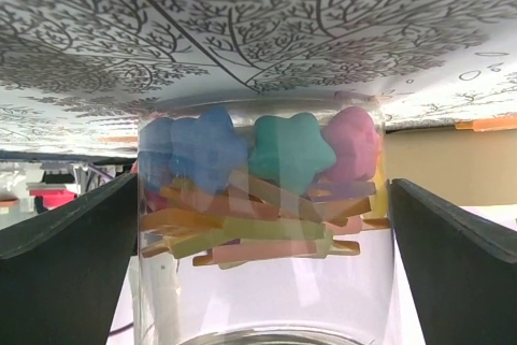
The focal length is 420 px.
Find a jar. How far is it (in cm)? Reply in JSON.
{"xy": [266, 244], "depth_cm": 10.9}
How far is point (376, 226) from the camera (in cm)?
12.6
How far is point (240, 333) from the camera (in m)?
0.11
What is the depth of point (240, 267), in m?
0.11
